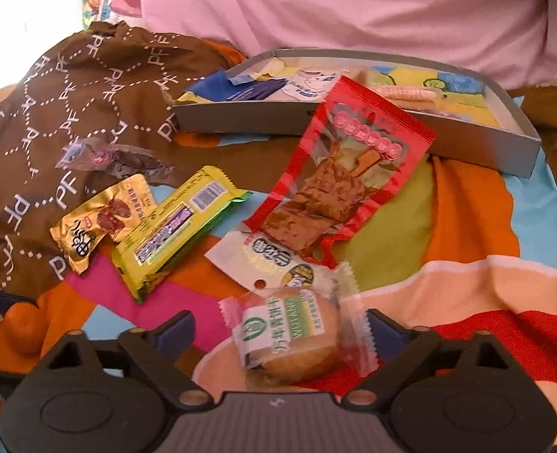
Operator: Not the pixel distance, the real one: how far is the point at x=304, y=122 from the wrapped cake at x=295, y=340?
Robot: 174 mm
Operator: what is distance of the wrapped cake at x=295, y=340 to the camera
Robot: 120 mm
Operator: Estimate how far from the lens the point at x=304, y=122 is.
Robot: 228 mm
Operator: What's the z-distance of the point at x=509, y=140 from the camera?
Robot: 152 mm
